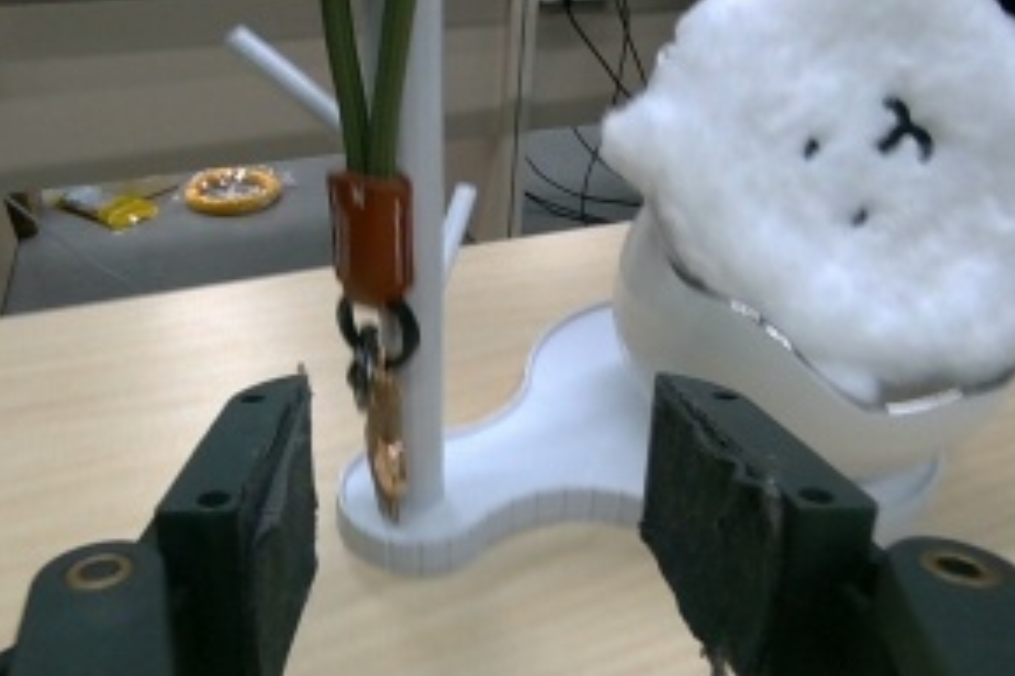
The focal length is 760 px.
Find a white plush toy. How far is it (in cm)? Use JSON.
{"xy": [848, 148], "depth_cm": 23.6}
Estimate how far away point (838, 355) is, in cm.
22.6
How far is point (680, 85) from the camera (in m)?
0.235
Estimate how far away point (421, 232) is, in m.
0.212
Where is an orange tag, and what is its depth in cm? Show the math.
Position in the image: (369, 201)
Edges: (371, 176), (371, 302)
Size in pixels = 302 - 176 = 126 px
True size ≈ 3.3 cm
Distance from the camera = focal length × true size / size in pixels = 760 × 3.3 / 126 = 19.9 cm
